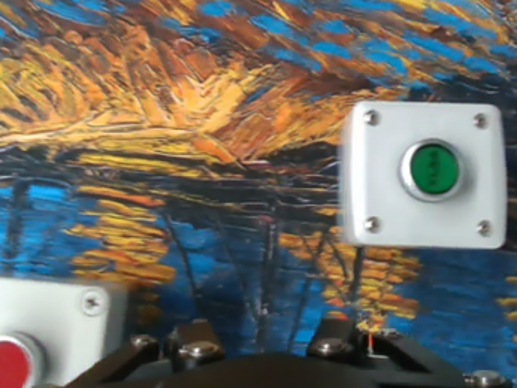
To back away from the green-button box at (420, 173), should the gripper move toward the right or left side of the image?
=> left
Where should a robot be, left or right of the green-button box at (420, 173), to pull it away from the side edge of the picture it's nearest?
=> left
